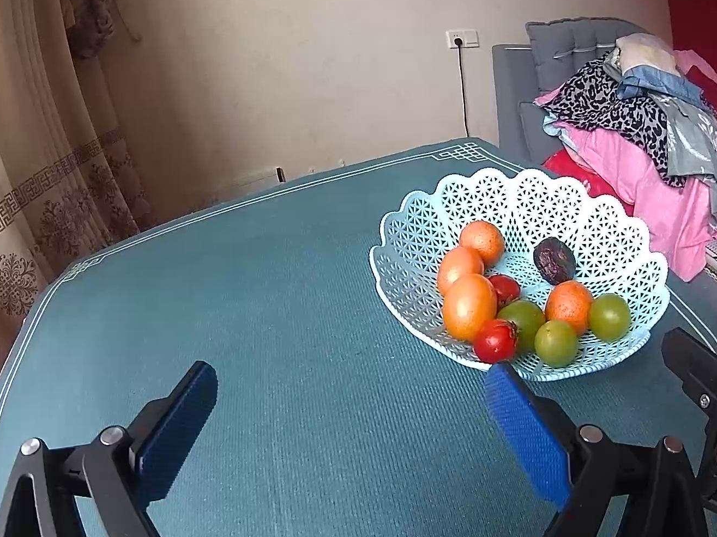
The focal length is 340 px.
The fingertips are eighty-five millimetres off the table.
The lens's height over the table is one hundred ninety-two millimetres.
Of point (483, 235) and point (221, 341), point (483, 235) is higher.
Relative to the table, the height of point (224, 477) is zero millimetres.
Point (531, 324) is thirty-five millimetres above the table.
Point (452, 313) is thirty-six millimetres above the table.
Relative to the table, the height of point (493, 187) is fifty-two millimetres.
